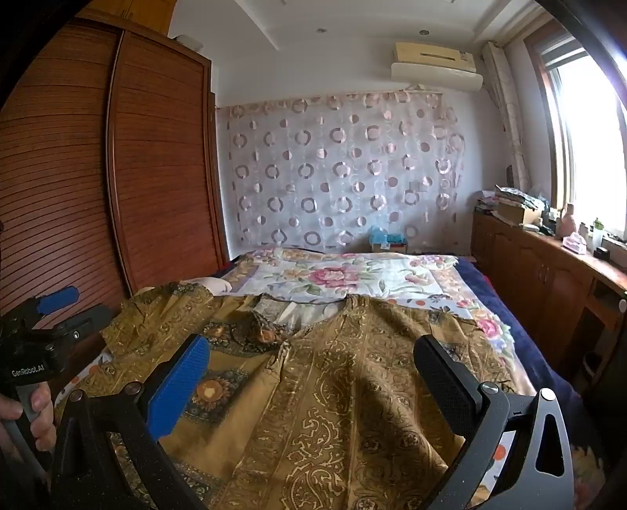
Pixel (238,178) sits two hundred eleven centimetres from the camera.
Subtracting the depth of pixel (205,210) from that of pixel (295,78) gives forty-four centimetres.
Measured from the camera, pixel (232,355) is thirty-four centimetres away.
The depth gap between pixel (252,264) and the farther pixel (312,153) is fifty-five centimetres.
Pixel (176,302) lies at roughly forty-four centimetres from the camera.
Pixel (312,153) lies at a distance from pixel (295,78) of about seventy-seven centimetres.
